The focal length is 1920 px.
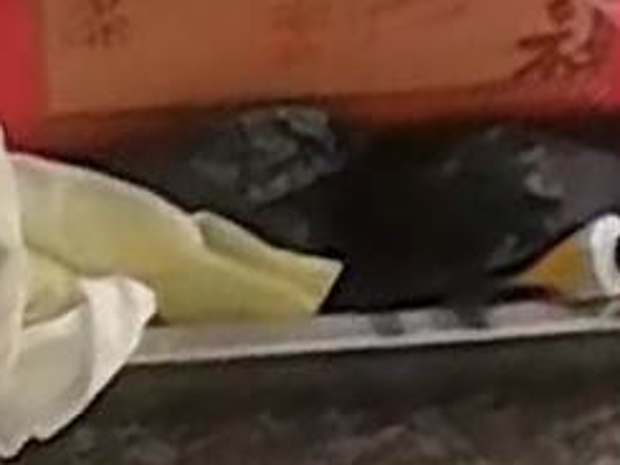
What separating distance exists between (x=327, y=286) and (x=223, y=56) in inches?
2.80

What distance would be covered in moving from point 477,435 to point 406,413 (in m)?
0.022

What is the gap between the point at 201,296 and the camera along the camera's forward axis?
0.522 metres

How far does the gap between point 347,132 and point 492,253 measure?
54 millimetres

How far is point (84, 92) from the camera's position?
0.549 meters

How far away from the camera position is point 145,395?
55.2cm

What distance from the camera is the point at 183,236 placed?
52.1 centimetres

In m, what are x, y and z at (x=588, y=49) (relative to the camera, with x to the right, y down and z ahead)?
(0.081, -0.053, 0.574)

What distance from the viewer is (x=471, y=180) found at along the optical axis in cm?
55.6

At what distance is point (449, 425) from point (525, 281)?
2.13 inches

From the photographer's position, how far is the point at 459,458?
564 millimetres

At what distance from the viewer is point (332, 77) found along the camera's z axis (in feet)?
1.809

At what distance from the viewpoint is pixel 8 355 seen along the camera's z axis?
0.480 metres

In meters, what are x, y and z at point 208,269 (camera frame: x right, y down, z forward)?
(-0.028, 0.010, 0.523)

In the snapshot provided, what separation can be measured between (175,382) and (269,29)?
10.5 cm

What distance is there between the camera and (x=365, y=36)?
548 mm

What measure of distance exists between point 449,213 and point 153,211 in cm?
8.8

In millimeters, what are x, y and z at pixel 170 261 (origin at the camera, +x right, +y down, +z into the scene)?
(-38, 8, 520)
